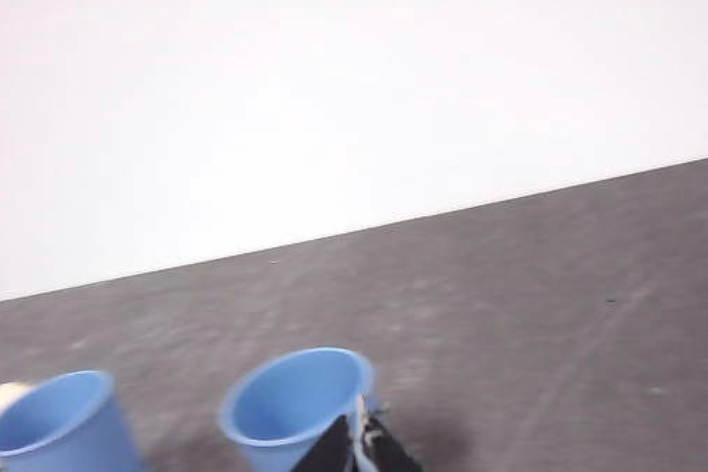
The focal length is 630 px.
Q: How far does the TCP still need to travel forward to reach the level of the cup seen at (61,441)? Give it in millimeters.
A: 204 mm.
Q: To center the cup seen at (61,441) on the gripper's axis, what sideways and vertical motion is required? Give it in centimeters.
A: 17.3 cm left / 13.4 cm down.
